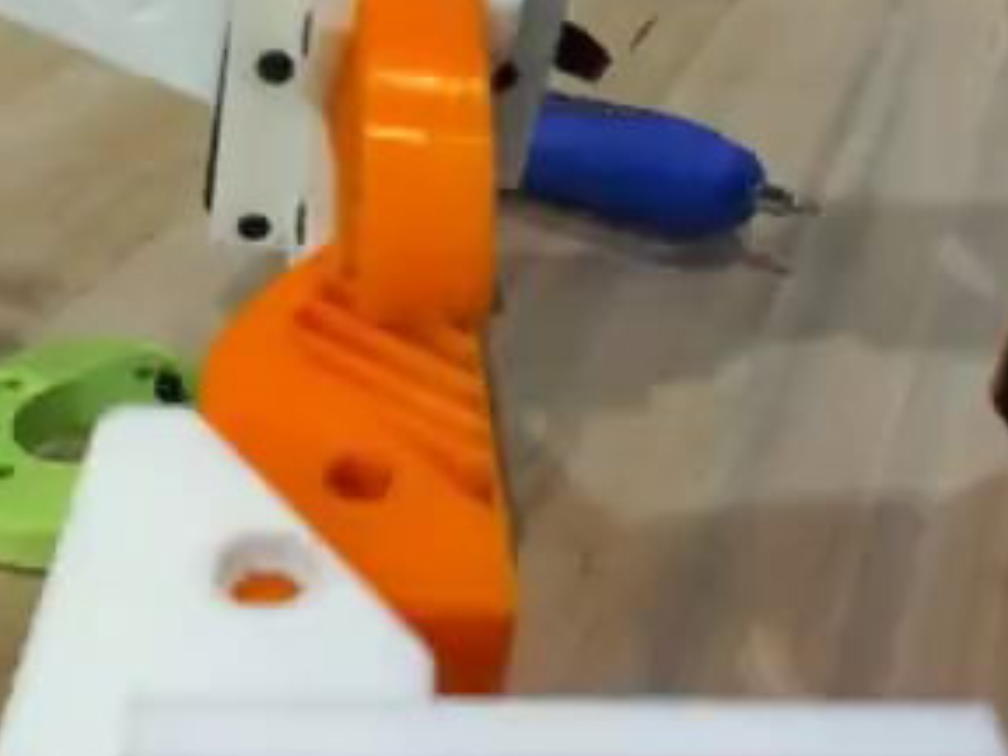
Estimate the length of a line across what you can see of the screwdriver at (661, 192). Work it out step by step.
Real span ≈ 4.9 cm
Edge pixels: (651, 235), (680, 116)
Span in the image = √((680 − 651)² + (235 − 116)²) = 122 px
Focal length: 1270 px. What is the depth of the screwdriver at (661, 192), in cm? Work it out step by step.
Distance = focal length × real span ÷ span in the image = 1270 × 4.9 ÷ 122 = 51.0 cm
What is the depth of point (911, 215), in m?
0.548
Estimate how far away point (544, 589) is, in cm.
36.5
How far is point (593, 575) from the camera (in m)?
0.370
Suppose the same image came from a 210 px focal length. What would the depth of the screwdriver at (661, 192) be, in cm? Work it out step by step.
Distance = focal length × real span ÷ span in the image = 210 × 4.9 ÷ 122 = 8.4 cm
